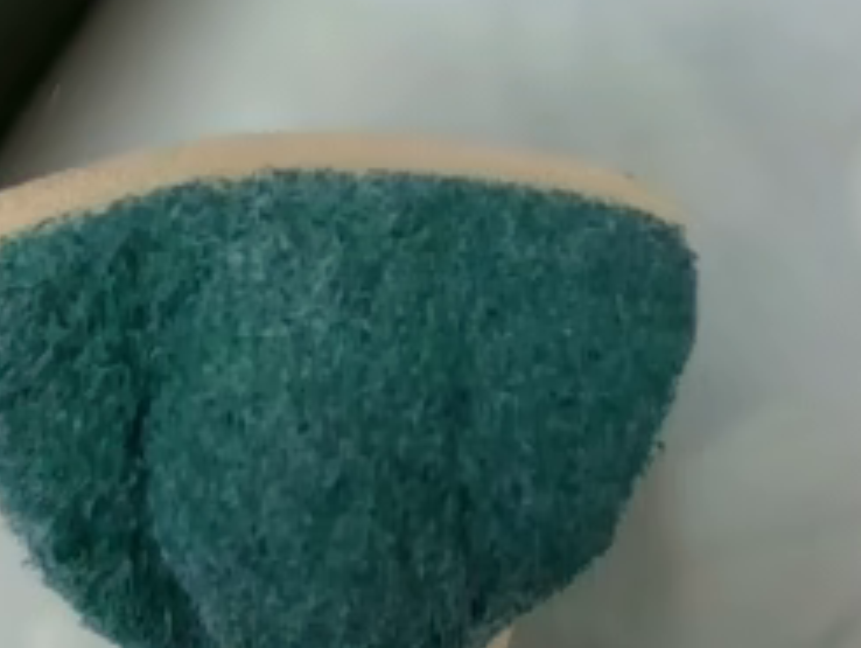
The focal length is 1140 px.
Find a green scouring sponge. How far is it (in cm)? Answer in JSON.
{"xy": [302, 352], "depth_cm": 7.5}
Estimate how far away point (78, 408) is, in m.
0.076
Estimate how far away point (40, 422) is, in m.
0.076
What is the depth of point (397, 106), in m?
0.145
